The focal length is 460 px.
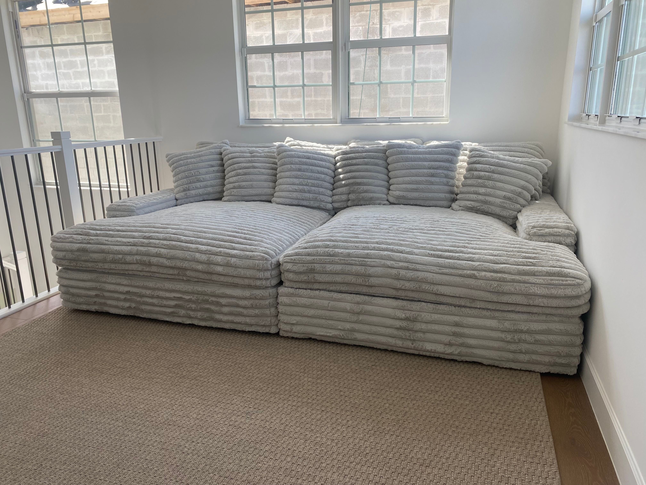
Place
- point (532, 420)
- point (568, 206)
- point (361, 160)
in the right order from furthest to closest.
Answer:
1. point (361, 160)
2. point (568, 206)
3. point (532, 420)

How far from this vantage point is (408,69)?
3.42 m

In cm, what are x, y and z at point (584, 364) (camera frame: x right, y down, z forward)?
(105, 49, 183)

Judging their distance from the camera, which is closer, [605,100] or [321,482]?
[321,482]

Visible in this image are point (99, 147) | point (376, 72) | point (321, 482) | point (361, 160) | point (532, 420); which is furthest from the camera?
point (99, 147)

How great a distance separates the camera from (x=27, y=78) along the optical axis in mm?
4625

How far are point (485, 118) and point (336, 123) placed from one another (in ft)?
3.69

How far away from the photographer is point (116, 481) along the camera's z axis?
1.34 metres

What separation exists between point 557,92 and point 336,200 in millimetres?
1645

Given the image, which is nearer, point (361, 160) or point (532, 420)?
point (532, 420)

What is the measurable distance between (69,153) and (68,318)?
3.72 feet

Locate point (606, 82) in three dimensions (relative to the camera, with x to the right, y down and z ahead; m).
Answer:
(1.30, -0.73, 2.09)

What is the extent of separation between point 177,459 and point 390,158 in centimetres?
212

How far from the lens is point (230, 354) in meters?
2.08

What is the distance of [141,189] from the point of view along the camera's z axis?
4.37 m

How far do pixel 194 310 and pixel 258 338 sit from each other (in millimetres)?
374

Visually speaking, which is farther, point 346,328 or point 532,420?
point 346,328

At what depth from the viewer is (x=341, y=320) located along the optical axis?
210 cm

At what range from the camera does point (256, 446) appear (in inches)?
58.5

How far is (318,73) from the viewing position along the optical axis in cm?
365

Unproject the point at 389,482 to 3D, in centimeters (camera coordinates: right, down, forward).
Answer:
(19, 70, 133)

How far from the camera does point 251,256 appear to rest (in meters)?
2.17

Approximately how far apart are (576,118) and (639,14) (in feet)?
3.13
